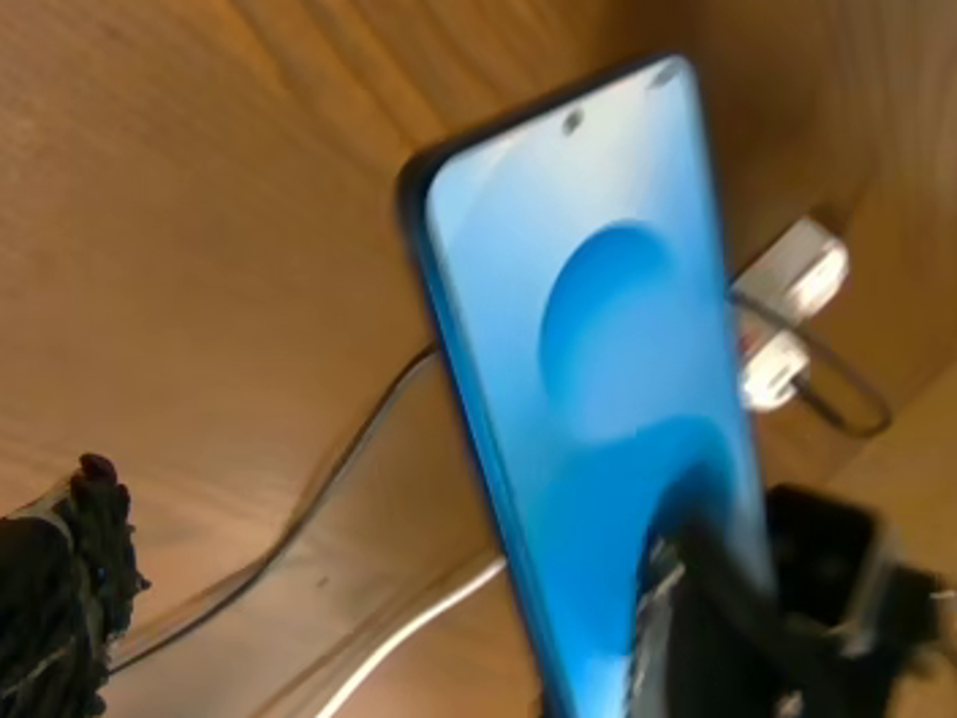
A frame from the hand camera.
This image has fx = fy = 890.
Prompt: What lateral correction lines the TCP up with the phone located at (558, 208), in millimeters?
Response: Right by 1 mm

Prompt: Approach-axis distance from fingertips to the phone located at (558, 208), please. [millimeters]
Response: ~75 mm

